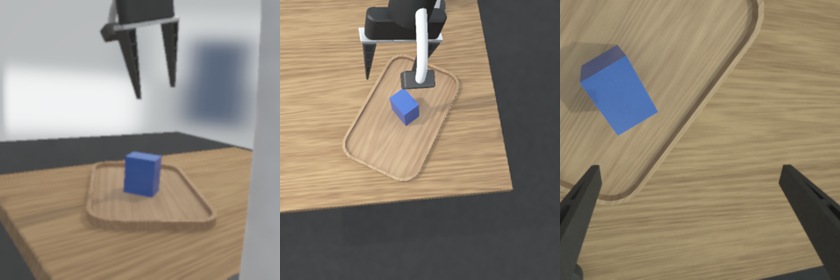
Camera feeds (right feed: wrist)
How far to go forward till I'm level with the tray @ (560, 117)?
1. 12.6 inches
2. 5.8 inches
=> 2. 5.8 inches
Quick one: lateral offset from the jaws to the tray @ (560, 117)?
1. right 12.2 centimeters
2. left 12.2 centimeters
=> 2. left 12.2 centimeters
